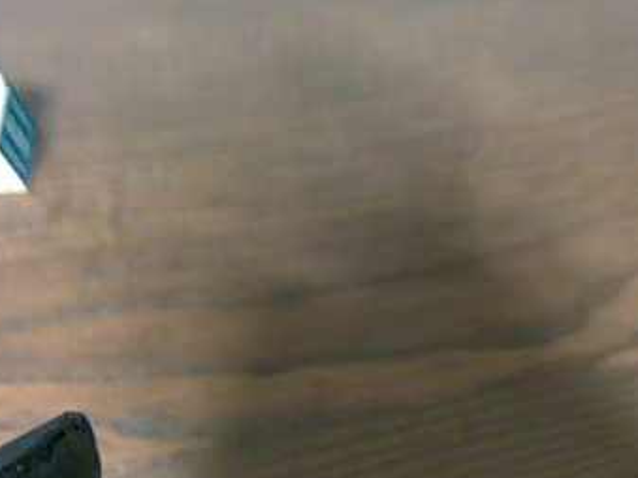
Query: depth of the spot at pixel <170, 204>
Roughly is fine.
Result: 10 inches.
Query: Determine the distance from the spot at pixel <170, 204> to the spot at pixel <104, 317>. Roughly is fine.
Result: 2 inches.
Query: Estimate how far from the lens the spot at pixel <399, 381> is. Roughly is fine.
Result: 8 inches.
Query: Please tell me the depth of the spot at pixel <364, 12> as seen from the camera. Roughly is fine.
Result: 12 inches.
Query: How far apart are the spot at pixel <526, 17> and the spot at pixel <364, 12> in real space, point to point? Roughly is fine.
Result: 3 inches.
Query: Give me the depth of the spot at pixel <526, 17>. Roughly is fine.
Result: 12 inches.
Query: Is distance camera to the spot at pixel <420, 253> smaller than 4 inches?
Result: No.
